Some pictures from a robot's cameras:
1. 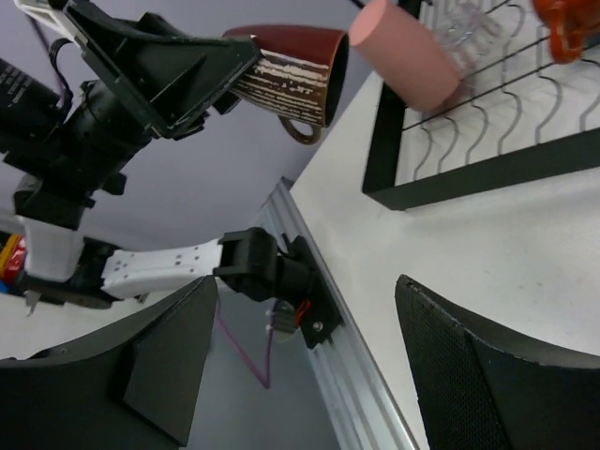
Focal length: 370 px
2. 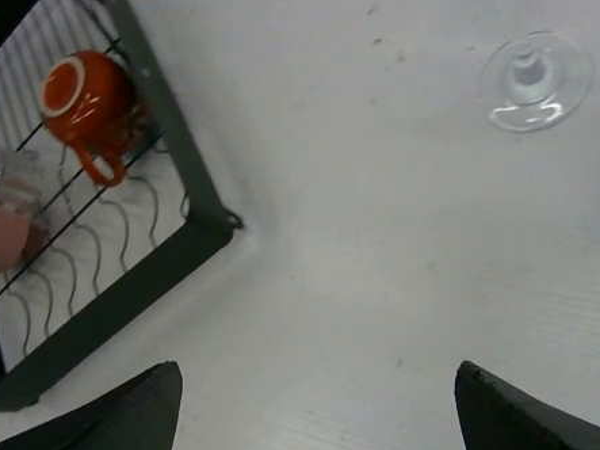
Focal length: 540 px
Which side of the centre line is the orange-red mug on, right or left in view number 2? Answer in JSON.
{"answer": "left"}

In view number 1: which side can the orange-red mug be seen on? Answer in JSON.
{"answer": "right"}

